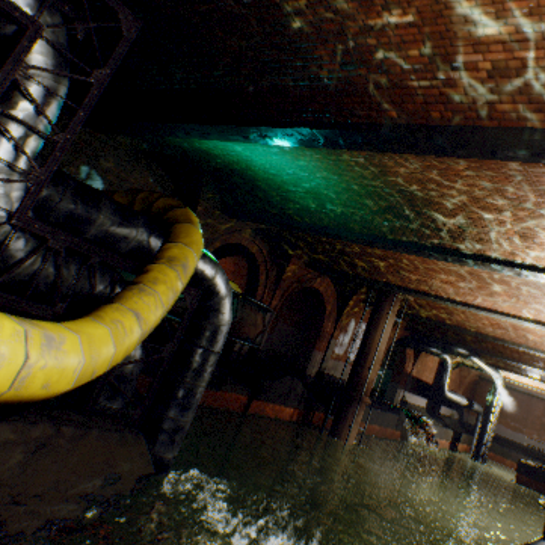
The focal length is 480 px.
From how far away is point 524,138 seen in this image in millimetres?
4956

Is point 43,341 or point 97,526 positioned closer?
point 43,341

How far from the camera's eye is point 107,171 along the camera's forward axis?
45.9 ft

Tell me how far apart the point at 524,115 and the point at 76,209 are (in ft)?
16.6

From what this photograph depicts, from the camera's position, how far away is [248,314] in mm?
13174

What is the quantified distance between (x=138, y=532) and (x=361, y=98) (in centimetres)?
516

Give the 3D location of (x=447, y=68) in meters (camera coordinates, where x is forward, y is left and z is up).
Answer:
(4.89, -1.94, 2.26)

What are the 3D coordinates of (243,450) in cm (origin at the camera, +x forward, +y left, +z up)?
(1722, 77, -575)

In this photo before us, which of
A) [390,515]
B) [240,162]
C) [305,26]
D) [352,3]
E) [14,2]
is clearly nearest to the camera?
[14,2]

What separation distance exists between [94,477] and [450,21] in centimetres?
480

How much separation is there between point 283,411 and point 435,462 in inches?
690

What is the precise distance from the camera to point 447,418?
36997 mm

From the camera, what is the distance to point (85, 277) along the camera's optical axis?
4824 millimetres

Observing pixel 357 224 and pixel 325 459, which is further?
pixel 325 459

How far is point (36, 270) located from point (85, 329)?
1542mm

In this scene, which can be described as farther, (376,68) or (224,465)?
(224,465)

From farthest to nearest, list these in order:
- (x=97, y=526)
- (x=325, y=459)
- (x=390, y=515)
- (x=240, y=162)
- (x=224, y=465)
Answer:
(x=390, y=515) → (x=325, y=459) → (x=224, y=465) → (x=240, y=162) → (x=97, y=526)

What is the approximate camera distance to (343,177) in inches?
384

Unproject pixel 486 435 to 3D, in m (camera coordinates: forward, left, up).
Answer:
(31.25, -14.11, -10.50)

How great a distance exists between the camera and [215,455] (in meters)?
16.6

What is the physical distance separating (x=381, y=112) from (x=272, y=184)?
628 centimetres

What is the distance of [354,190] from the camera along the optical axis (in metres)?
10.3

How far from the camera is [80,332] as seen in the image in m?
3.16
